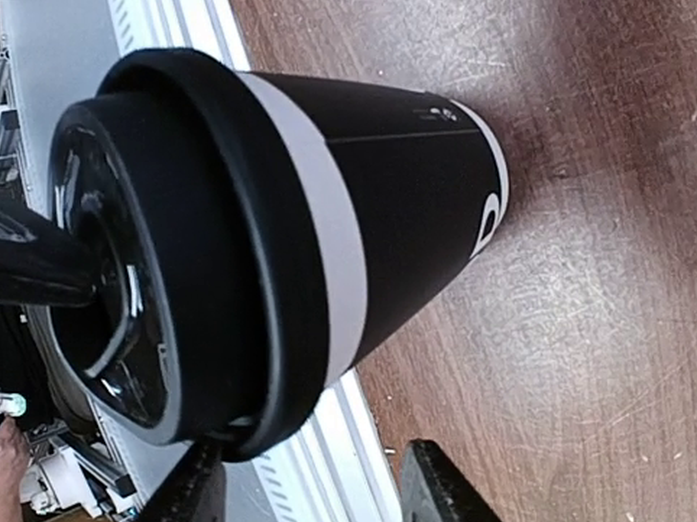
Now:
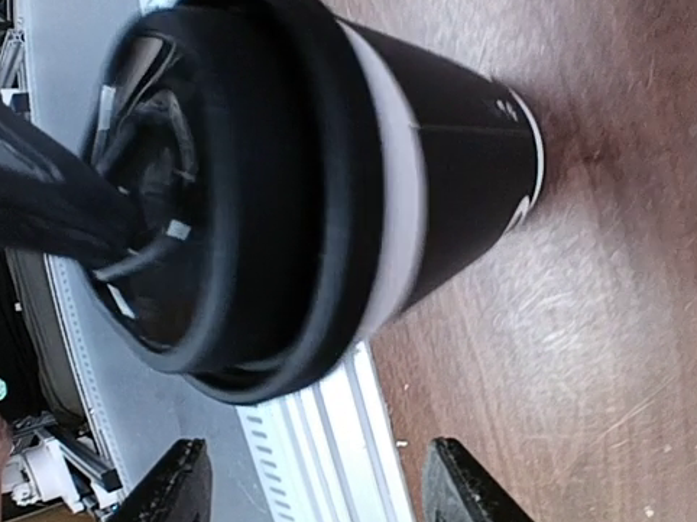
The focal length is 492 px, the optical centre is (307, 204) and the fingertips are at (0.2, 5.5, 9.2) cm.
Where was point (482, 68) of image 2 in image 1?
[443, 86]
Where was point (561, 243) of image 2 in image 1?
[530, 261]
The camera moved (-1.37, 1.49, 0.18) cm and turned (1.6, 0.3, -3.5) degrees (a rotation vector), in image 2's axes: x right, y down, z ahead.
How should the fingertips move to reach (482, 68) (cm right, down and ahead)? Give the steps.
In image 1: (443, 86)
Lens distortion: too large to triangulate
Depth by eye ≈ 16.5 cm
Right of the camera ≈ 6.3 cm
Down from the camera ≈ -4.9 cm
From the fingertips = (right, down, depth) - fingertips = (6.3, -4.9, 16.5) - (0.2, 5.5, 9.2) = (6.1, -10.4, 7.3) cm
If I closed now, would that point be between the fingertips? no
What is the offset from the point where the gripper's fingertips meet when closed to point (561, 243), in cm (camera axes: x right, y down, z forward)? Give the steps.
In image 1: (530, 261)
Lens distortion: significant, but it mostly cancels in the depth
Corrected for the turn = (530, 261) rotated by (-1.6, -0.3, 3.5) degrees = (523, 288)
Parallax in y = 288 - 243 = 45 px
Pixels from centre = 288 - 204 = 84 px
Depth = (focal length · move down - pixels from centre · move ahead) / parallax = (492 · 1.49 - 84 · 0.18) / 45 = (733.08 - 15.12) / 45 = 717.96 / 45 = 16.0 cm
Right of the camera ≈ 9.1 cm
Down from the camera ≈ 1.4 cm
From the fingertips = (right, down, depth) - fingertips = (9.1, 1.4, 16.0) - (0.2, 5.5, 9.2) = (8.9, -4.1, 6.8) cm
If I closed now, would that point be between the fingertips? no
